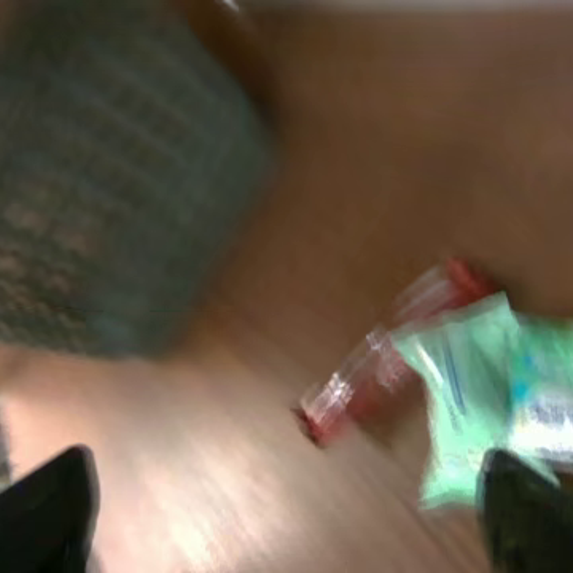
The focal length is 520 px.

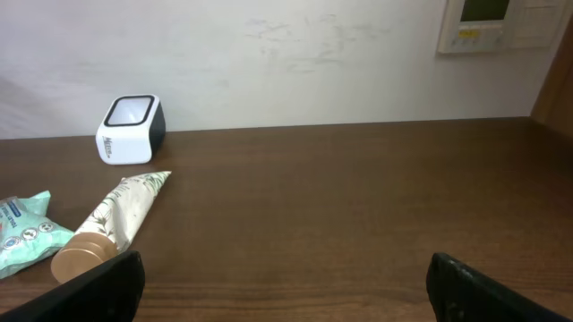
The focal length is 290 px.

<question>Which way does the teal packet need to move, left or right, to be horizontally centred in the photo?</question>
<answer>right</answer>
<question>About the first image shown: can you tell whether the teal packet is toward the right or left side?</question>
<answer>right</answer>
